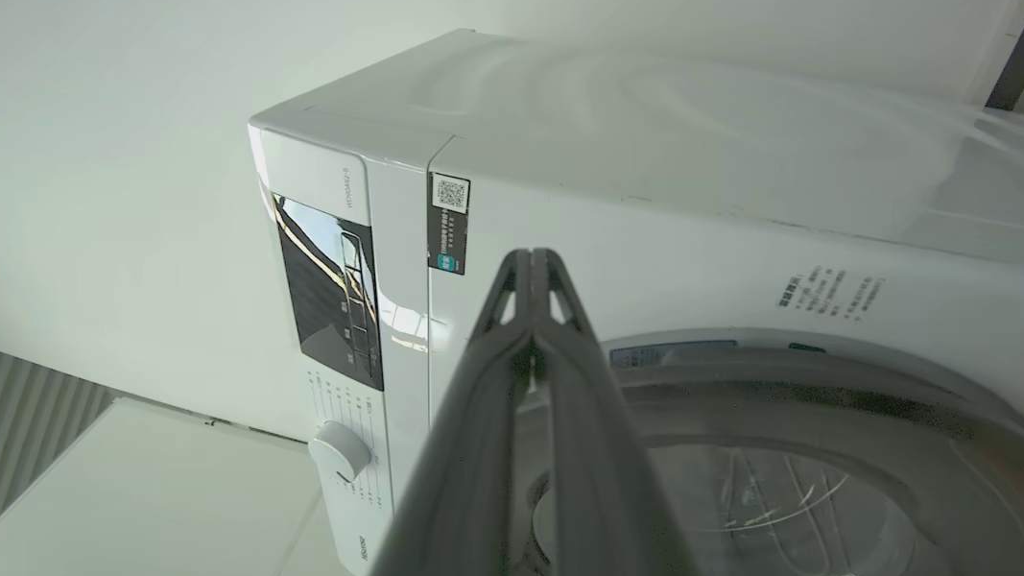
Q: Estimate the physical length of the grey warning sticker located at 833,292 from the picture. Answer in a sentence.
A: My estimate is 0.051 meters.
